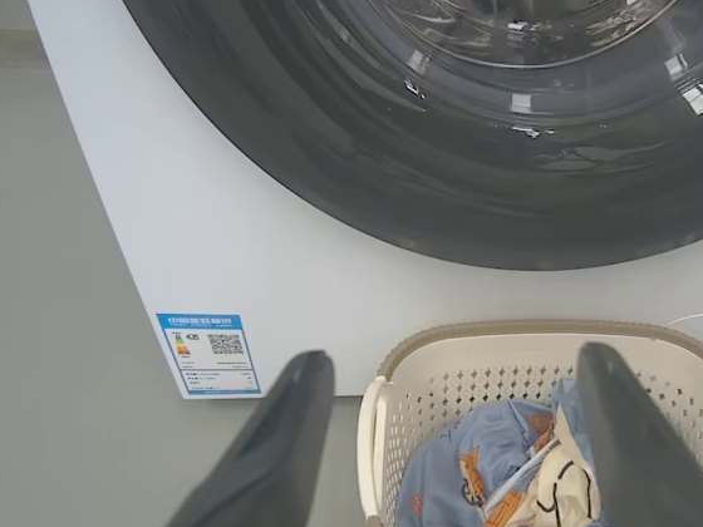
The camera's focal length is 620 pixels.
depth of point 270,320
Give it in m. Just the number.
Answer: 0.531
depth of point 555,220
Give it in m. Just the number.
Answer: 0.394
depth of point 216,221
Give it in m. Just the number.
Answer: 0.465
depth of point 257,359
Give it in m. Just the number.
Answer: 0.568
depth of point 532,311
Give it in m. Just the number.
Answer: 0.504
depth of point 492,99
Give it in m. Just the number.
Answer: 0.405
